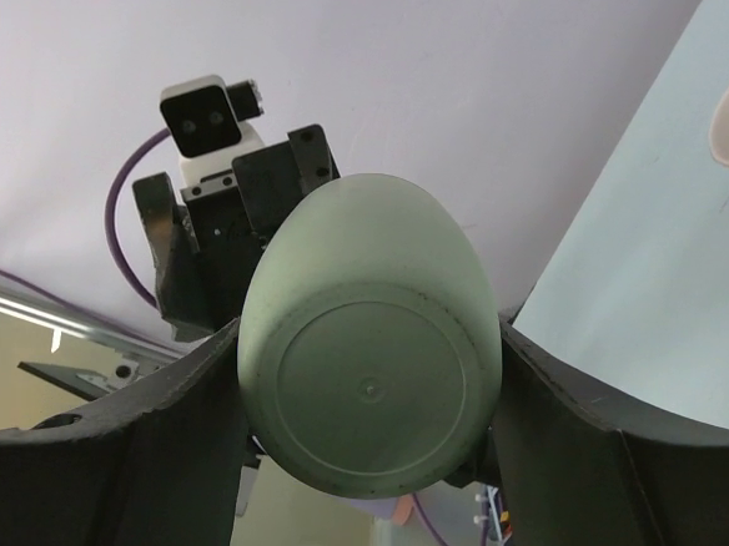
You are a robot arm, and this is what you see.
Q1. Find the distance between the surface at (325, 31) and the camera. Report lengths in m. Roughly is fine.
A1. 0.67 metres or so.

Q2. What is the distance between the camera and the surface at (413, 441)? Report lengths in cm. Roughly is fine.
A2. I'd say 10 centimetres.

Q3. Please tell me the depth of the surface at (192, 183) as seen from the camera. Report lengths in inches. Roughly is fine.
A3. I'd say 12 inches.

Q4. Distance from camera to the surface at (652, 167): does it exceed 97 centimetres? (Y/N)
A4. N

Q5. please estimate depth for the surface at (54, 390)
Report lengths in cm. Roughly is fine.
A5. Depth: 91 centimetres.

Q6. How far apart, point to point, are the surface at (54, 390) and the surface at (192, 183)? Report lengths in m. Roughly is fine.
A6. About 0.80 metres, straight-line.

